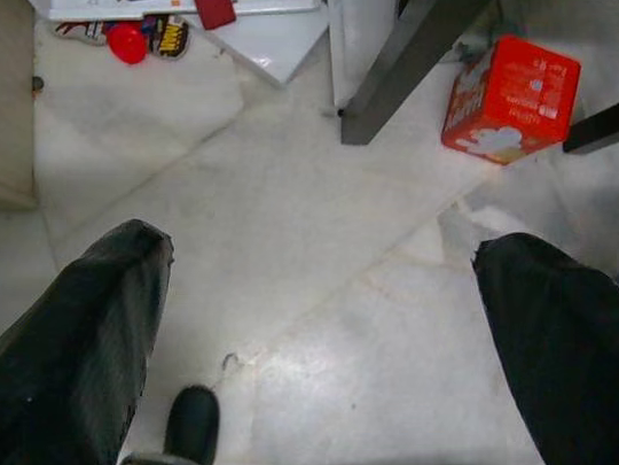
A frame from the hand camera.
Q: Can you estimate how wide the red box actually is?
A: 16.2 centimetres
